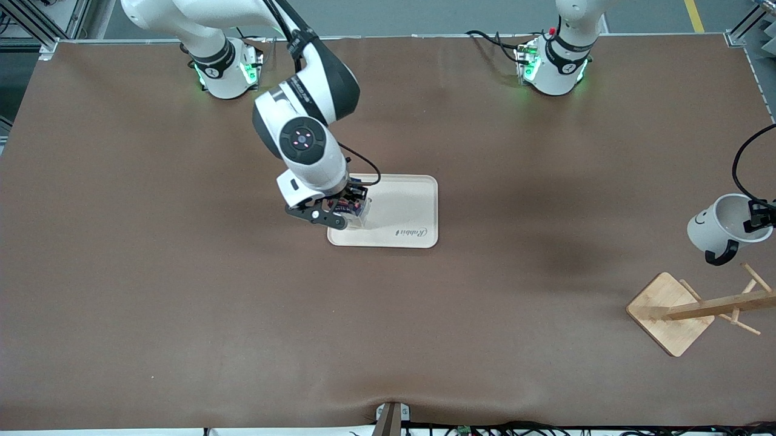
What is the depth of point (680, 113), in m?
1.23
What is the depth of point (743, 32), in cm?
133.4
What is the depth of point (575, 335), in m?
1.01
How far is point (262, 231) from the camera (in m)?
1.13
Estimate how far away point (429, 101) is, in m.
1.26
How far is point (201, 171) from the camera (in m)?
1.20
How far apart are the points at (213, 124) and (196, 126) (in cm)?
5.2
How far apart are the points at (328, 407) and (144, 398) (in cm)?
45.5
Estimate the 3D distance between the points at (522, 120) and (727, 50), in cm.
76.2
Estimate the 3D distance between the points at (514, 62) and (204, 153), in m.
1.02
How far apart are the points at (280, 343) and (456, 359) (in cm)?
44.5
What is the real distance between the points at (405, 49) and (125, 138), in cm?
93.2
